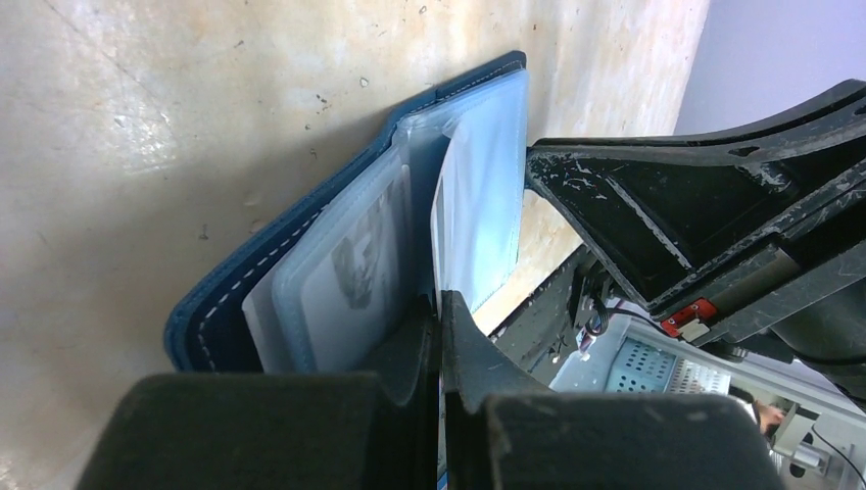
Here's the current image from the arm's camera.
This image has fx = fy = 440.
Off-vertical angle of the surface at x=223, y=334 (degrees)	80°
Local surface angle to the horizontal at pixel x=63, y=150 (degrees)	0°
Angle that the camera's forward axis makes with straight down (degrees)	59°
